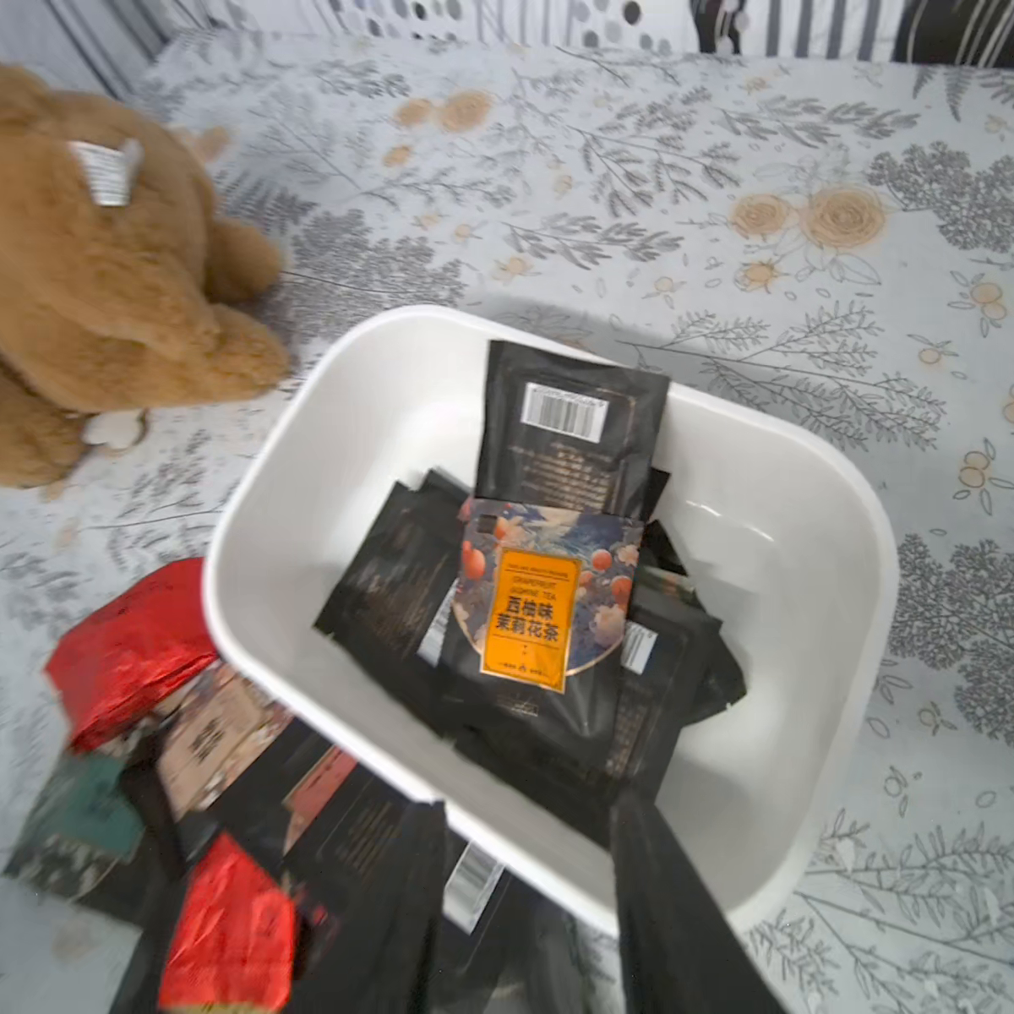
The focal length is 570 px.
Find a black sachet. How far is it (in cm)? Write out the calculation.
Position in the image: (574, 417)
Edges: (485, 418), (654, 442)
Size in pixels = √((654 - 485)² + (442 - 418)²) = 171 px
True size ≈ 7.3 cm
Depth = focal length · true size / size in pixels = 570 · 7.3 / 171 = 24.3 cm
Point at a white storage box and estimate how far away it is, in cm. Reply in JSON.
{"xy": [771, 512], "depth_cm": 23.8}
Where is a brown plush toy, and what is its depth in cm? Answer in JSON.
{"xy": [89, 286], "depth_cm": 26.3}
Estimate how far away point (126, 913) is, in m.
0.26
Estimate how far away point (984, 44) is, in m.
0.32
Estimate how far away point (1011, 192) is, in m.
0.28
